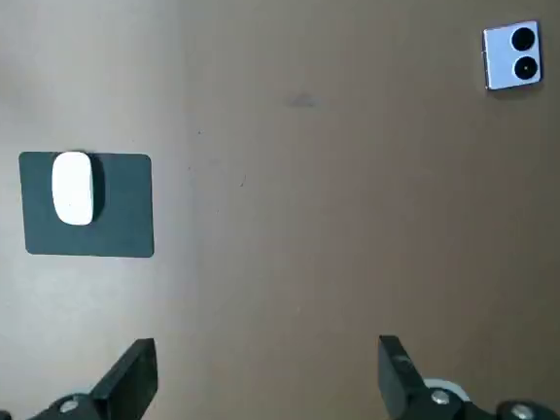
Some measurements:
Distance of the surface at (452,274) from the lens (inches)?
22.9

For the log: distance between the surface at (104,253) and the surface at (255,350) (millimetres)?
289

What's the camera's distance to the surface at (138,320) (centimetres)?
62.2

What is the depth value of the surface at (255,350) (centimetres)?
61.8

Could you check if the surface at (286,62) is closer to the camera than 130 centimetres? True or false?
true

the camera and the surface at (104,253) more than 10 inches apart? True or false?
true

